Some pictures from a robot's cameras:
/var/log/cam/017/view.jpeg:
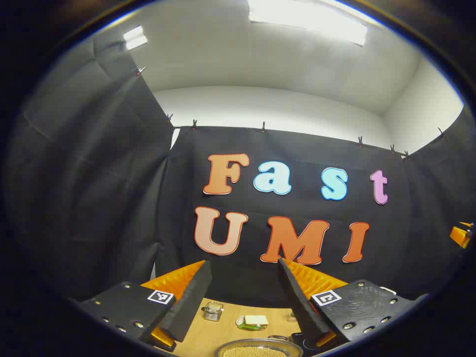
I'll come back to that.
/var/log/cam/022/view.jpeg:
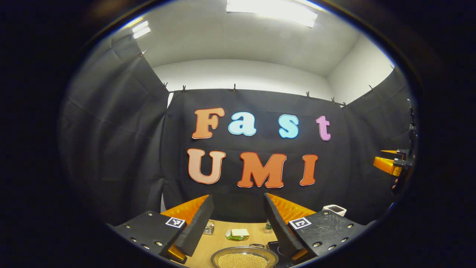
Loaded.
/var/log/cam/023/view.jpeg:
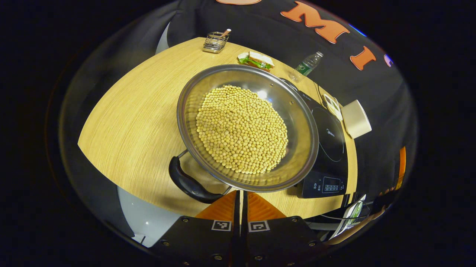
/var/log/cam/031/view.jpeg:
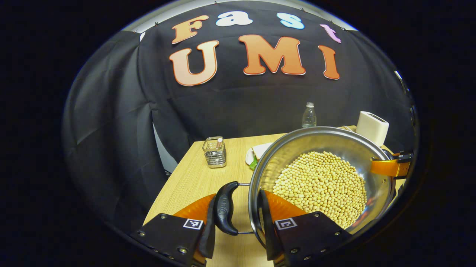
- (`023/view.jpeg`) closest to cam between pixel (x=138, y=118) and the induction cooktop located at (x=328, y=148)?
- Pixel (x=138, y=118)
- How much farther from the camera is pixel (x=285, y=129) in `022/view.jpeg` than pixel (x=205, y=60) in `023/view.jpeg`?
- 522 mm
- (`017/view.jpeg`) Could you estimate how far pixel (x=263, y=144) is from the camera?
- 959 mm
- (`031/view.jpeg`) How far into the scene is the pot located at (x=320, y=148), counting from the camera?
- 193 mm
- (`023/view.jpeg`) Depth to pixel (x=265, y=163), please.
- 185 mm
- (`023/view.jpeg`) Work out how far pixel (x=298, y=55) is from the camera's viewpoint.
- 436 mm
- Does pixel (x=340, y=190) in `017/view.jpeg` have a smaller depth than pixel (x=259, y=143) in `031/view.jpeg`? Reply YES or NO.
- NO
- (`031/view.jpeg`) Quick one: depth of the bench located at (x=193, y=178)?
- 382 mm
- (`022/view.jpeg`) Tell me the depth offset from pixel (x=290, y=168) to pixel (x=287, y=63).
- 1136 mm
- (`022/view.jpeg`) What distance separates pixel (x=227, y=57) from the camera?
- 1878 mm
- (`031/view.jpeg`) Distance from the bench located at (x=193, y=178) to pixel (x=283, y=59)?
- 763 mm
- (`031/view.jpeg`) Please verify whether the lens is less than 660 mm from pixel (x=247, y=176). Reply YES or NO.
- YES
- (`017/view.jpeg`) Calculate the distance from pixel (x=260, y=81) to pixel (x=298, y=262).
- 2458 mm
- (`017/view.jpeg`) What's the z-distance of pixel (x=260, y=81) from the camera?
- 1909 mm
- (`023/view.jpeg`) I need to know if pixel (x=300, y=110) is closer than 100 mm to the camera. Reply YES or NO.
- NO
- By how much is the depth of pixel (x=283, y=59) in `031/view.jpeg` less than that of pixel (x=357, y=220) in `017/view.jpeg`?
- 128 mm
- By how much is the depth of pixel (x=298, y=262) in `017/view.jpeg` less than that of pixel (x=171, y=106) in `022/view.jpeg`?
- 263 mm
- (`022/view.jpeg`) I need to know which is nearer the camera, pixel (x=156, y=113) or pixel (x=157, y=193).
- Pixel (x=157, y=193)
